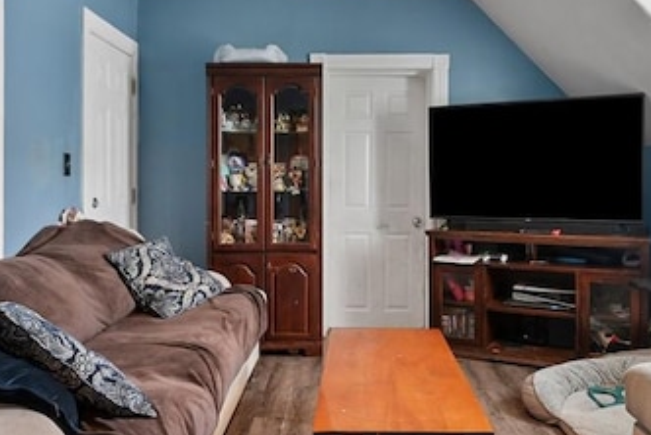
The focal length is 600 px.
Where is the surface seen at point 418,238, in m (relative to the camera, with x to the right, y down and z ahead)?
(0.69, 0.14, 4.45)

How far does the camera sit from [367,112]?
14.5 ft

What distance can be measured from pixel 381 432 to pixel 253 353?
1.88 metres

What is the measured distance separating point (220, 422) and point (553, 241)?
7.31ft

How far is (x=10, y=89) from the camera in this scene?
2703 millimetres

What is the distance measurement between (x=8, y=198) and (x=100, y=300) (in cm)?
63

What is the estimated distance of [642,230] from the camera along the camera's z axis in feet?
11.6

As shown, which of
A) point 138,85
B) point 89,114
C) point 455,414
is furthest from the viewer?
point 138,85

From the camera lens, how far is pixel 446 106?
158 inches

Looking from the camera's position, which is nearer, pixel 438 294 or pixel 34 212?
pixel 34 212

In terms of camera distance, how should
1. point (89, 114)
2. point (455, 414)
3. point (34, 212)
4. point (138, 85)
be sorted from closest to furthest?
point (455, 414)
point (34, 212)
point (89, 114)
point (138, 85)

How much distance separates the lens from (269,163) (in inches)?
157

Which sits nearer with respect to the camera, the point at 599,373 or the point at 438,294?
the point at 599,373

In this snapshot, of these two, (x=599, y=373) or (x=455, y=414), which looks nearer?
(x=455, y=414)

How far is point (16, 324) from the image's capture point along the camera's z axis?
1.52 m

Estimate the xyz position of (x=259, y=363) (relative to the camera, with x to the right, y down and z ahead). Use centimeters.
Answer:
(-41, 91, 388)

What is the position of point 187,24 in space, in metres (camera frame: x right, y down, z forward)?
(-1.00, -1.41, 4.33)

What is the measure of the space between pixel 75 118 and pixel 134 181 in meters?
1.02

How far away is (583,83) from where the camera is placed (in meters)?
3.95

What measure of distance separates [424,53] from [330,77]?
0.70 m

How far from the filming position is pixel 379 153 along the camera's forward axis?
4.43m

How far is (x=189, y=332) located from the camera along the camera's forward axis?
98.9 inches

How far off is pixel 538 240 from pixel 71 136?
2.77m
